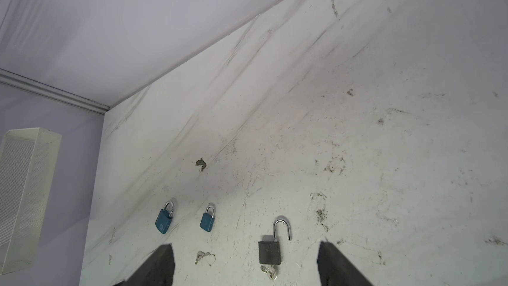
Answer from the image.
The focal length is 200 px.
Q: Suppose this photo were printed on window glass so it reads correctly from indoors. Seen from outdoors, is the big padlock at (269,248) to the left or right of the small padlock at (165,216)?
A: left
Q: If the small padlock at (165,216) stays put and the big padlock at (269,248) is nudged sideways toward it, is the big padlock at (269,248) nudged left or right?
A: left
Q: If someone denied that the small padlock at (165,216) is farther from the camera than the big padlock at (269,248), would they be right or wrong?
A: wrong
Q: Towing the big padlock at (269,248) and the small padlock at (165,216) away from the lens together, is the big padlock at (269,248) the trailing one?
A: yes
